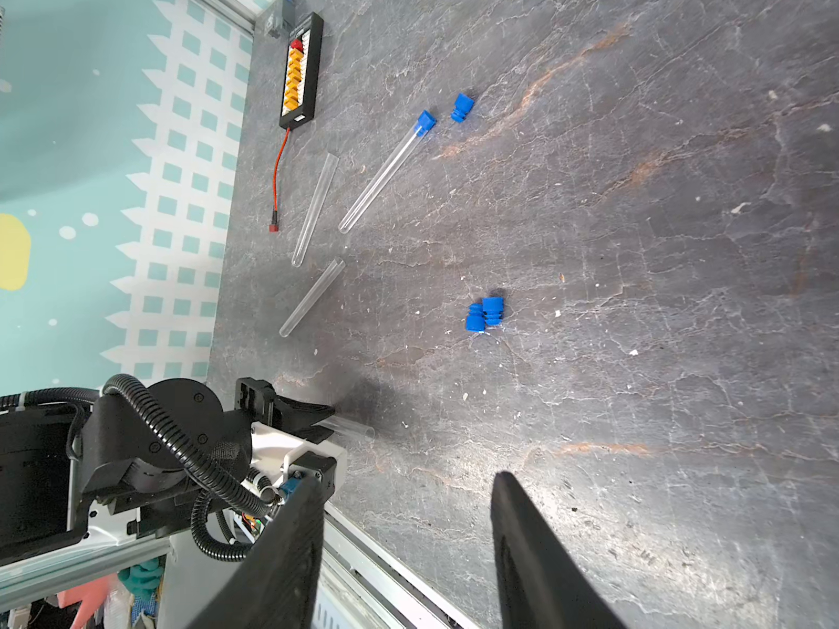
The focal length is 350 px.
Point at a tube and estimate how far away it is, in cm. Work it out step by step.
Pixel: (426, 120)
Opposite edges: (340, 231), (430, 115)
Size in pixels = √((430 − 340)² + (231 − 115)²) = 147 px
True size ≈ 16.4 cm
Depth = focal length × true size / size in pixels = 350 × 16.4 / 147 = 39.0 cm
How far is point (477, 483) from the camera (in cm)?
29.1
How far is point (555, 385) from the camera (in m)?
0.258
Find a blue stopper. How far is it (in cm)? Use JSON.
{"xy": [464, 105], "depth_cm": 32.7}
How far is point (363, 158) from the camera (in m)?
0.432
